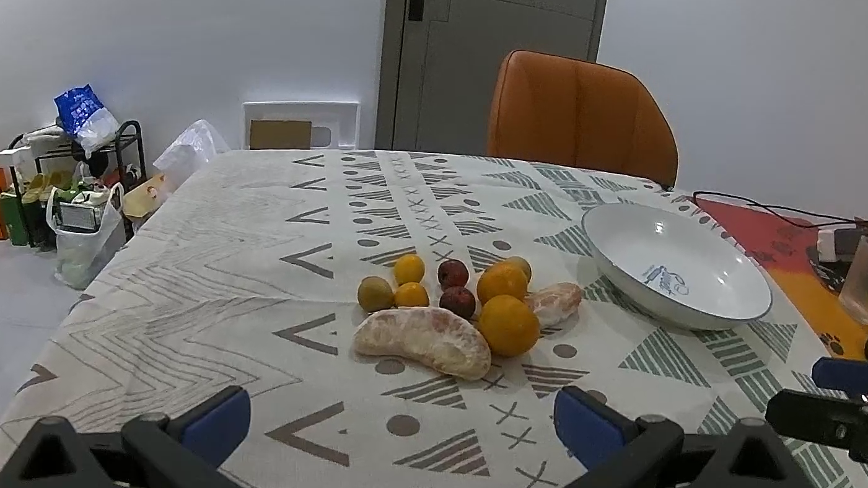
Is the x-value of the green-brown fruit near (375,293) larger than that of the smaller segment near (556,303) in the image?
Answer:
No.
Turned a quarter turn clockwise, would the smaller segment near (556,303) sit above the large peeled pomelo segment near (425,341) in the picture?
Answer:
No.
